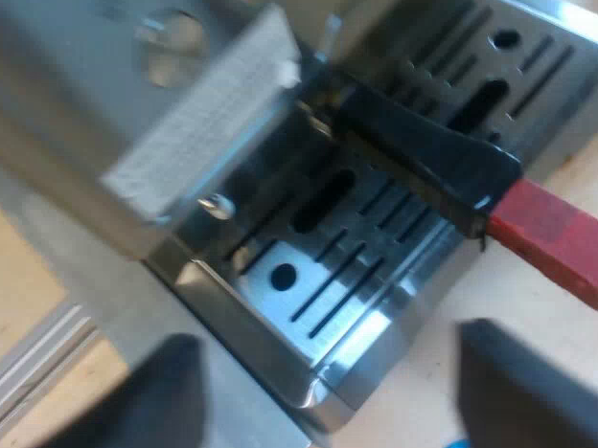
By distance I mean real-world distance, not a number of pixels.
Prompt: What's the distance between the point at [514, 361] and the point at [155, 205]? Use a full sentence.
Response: Taking depth into account, the point at [514, 361] and the point at [155, 205] are 0.117 m apart.

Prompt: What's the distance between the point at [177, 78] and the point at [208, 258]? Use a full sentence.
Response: Taking depth into account, the point at [177, 78] and the point at [208, 258] are 0.238 m apart.

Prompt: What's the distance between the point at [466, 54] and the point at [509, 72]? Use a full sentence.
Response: Taking depth into account, the point at [466, 54] and the point at [509, 72] are 0.033 m apart.

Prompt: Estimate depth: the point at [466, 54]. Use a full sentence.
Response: The estimated depth of the point at [466, 54] from the camera is 0.395 m.

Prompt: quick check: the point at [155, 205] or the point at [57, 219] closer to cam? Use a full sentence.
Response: Checking the point at [155, 205] against the point at [57, 219], the one with less depth is the point at [155, 205].

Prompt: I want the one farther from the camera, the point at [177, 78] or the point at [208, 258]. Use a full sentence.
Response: Given the point at [177, 78] and the point at [208, 258], the farther one from the lens is the point at [208, 258].

